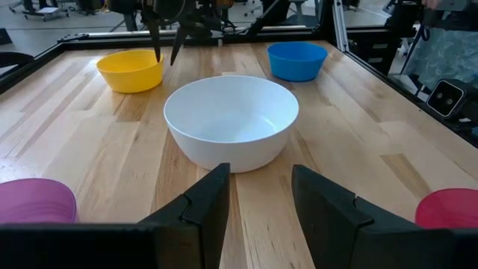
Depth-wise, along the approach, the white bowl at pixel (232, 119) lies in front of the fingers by 0.254m.
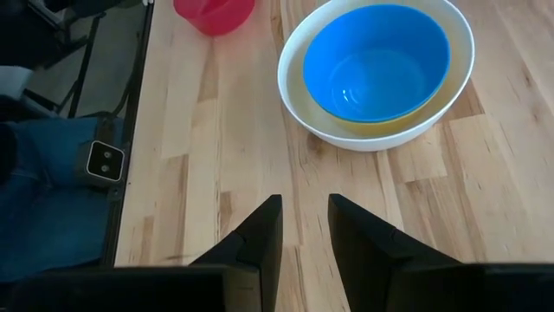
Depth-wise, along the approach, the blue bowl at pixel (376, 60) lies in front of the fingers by 0.199m.
